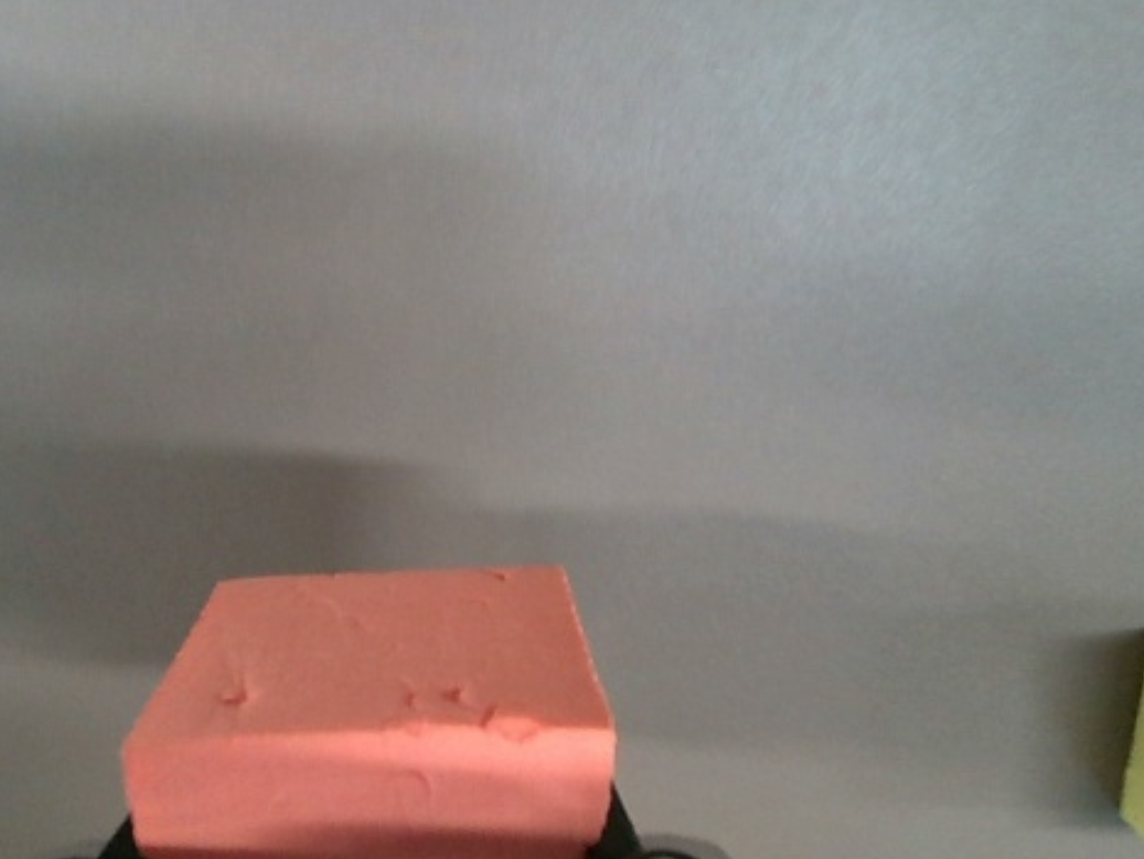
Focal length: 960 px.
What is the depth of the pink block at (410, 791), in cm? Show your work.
Actual size ≈ 6.1 cm
Edges: (129, 791), (608, 791)
Size in pixels = 608 - 129 = 479 px
Depth = focal length · actual size / size in pixels = 960 · 6.1 / 479 = 12.2 cm
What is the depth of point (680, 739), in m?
0.269
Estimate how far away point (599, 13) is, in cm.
21.6
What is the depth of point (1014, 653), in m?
0.260
